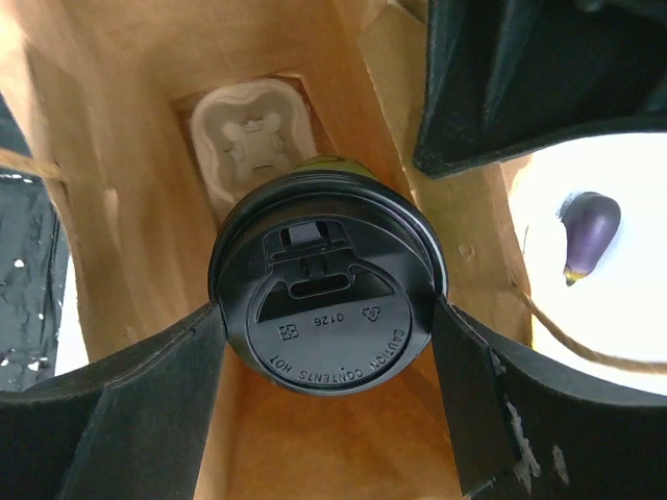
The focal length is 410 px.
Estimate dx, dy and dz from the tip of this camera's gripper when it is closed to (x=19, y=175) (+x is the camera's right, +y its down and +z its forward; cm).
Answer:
(-28.0, -9.0, 21.3)

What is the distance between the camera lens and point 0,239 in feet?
1.19

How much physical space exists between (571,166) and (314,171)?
67.0 cm

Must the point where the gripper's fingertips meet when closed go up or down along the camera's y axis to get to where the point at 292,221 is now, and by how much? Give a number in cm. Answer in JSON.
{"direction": "up", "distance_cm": 2.9}

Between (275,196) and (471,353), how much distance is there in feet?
0.25

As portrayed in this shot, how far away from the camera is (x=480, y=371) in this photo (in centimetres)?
9.7

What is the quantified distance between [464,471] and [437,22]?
0.411 feet

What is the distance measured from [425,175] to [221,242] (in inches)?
3.20

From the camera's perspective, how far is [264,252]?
130 millimetres

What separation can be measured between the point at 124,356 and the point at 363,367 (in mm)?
86

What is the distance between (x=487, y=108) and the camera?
0.12m

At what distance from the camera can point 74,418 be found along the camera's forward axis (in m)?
0.06

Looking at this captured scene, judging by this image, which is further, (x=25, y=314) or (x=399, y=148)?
(x=25, y=314)

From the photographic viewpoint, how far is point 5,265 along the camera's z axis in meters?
0.37

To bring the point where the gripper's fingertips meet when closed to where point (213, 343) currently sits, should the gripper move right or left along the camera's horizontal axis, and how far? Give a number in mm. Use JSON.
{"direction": "left", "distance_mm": 36}

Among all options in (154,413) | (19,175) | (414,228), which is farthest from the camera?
(19,175)

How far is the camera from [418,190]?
0.552 feet

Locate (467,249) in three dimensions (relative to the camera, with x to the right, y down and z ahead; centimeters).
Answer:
(5.3, -0.2, 16.3)

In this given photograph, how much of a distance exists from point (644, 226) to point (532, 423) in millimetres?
688

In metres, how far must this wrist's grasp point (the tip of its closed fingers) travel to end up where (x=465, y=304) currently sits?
0.06

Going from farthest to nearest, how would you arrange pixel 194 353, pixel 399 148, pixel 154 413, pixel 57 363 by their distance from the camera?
1. pixel 57 363
2. pixel 399 148
3. pixel 194 353
4. pixel 154 413

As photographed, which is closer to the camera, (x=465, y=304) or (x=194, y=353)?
(x=194, y=353)

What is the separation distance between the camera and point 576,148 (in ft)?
2.18

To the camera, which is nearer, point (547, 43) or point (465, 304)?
point (547, 43)

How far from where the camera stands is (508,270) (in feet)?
0.50

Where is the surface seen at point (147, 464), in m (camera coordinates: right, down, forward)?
(-0.038, 0.043, 0.083)

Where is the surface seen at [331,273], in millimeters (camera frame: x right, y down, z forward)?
(-1, 6, 135)
